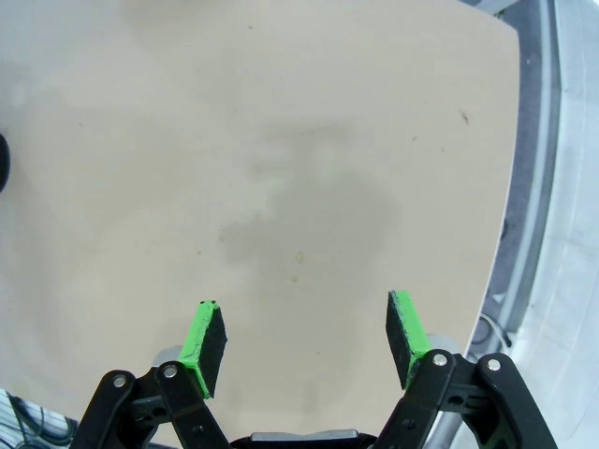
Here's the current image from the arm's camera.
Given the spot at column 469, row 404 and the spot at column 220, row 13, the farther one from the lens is the spot at column 220, row 13.
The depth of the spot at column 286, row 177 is 31.2 cm.
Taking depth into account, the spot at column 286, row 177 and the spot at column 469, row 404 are 25.5 cm apart.
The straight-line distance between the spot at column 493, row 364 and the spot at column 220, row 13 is 34.6 cm.
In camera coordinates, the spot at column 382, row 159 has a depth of 31.6 cm.
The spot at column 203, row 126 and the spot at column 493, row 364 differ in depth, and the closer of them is the spot at column 493, row 364.
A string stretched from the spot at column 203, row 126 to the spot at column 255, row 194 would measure 8.0 cm.
